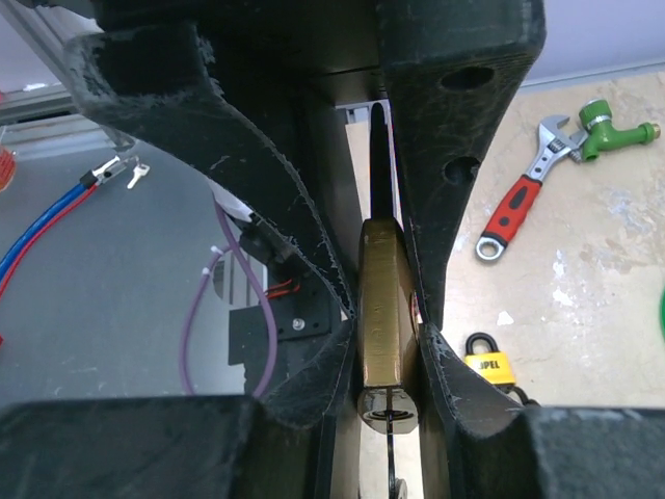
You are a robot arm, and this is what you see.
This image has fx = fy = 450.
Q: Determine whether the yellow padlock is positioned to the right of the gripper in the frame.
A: Yes
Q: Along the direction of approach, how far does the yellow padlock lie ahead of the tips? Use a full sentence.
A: In the pointing direction, the distance still to close between the jaws and the yellow padlock is 14.9 centimetres.
